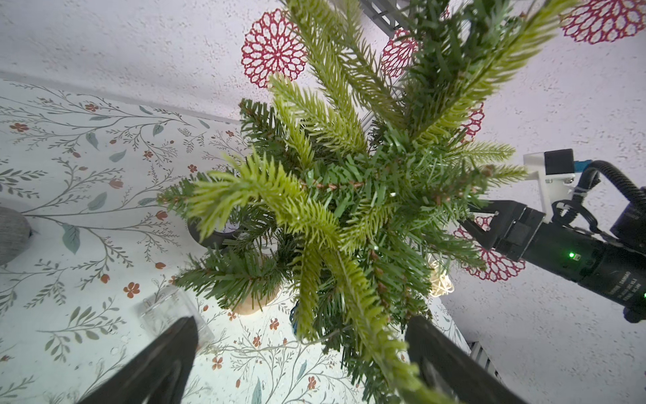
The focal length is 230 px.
Can you tell if point 336,29 is more than 10 inches away from the camera?
No.
depth from camera for point 249,330
Tell me briefly.
Roughly 13.0 inches.
For this image, determine the depth of point 82,108. Tell me briefly.
Close to 14.2 inches.
What distance separates point 111,114 from the camera? Answer in a sentence.
It's 15.1 inches away.
For this image, determine the depth of point 173,166. Tell me briefly.
About 15.7 inches from the camera.
